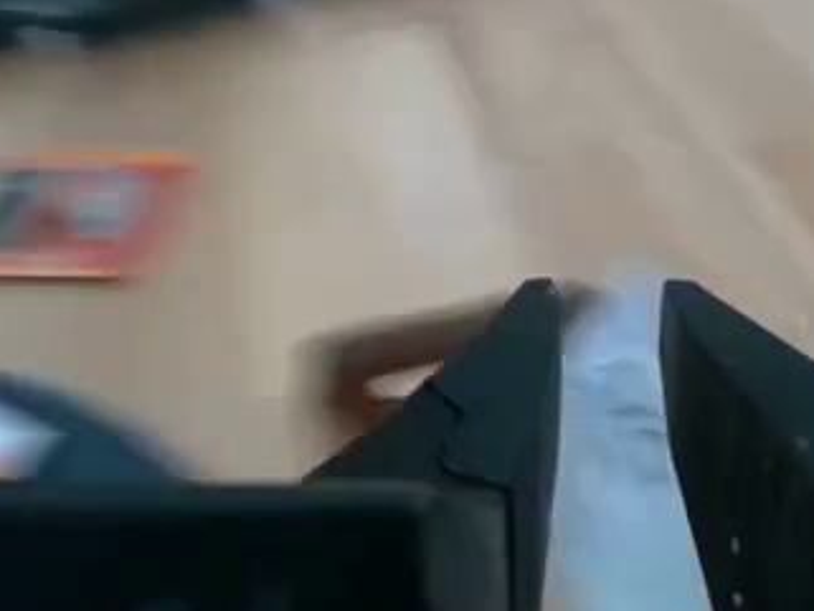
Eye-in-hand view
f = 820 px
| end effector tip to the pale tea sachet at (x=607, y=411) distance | 2.6 inches |
